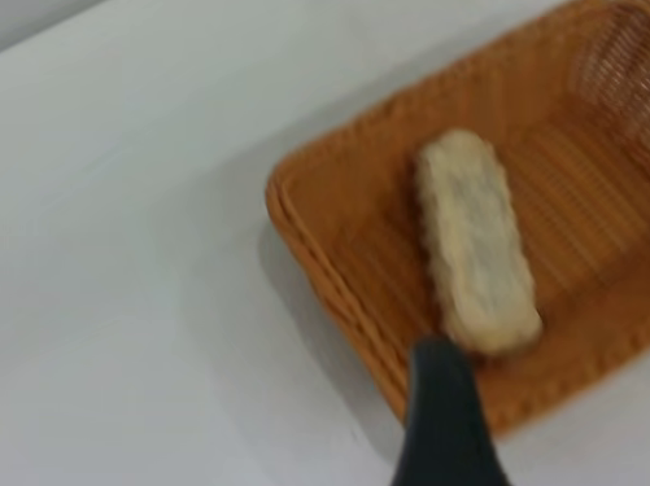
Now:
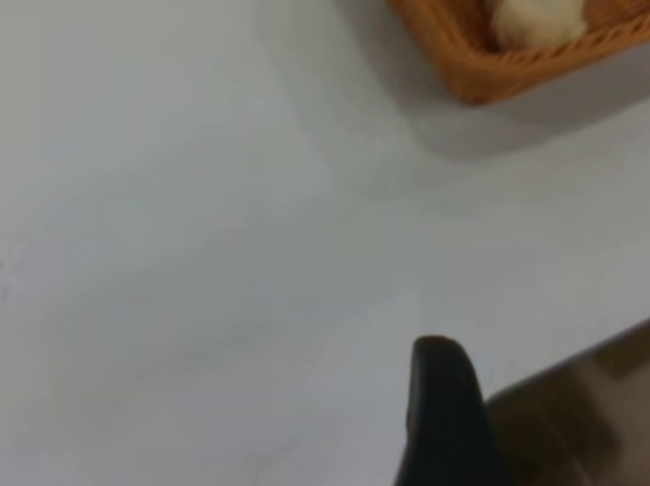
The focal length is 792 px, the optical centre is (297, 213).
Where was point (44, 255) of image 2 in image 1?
out of view
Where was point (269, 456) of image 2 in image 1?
out of view
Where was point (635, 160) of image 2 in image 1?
[600, 457]
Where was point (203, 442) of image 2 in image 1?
out of view
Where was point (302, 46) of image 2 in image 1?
[240, 337]
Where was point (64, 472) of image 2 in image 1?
out of view
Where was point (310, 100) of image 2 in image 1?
[254, 409]
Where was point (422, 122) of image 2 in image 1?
[377, 428]
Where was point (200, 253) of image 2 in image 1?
out of view
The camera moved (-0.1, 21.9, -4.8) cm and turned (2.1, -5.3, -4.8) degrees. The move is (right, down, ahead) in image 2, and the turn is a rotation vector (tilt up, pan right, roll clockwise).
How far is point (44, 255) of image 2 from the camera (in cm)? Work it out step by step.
Same point in image 1: out of view, so can't triangulate
Depth ≈ 49.8 cm
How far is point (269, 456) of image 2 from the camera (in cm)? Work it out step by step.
Same point in image 1: out of view, so can't triangulate
Depth ≈ 43.8 cm
